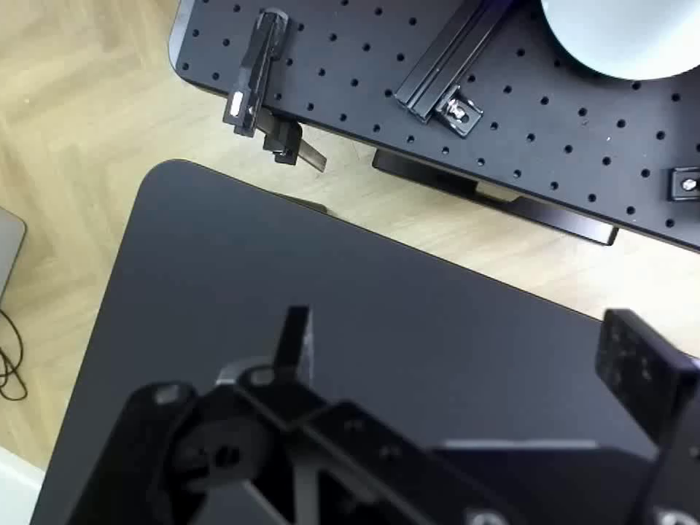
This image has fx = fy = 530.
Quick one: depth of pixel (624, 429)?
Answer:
57cm
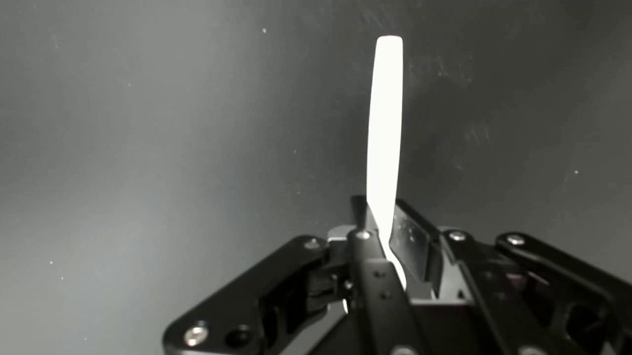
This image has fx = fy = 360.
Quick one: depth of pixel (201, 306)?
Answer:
9cm
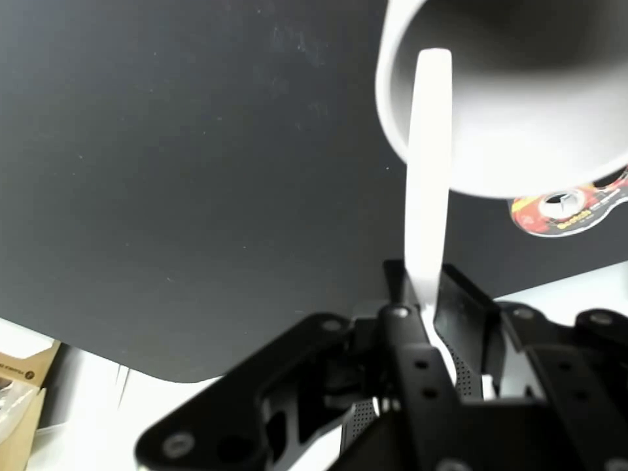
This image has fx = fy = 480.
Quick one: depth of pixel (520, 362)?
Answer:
10cm
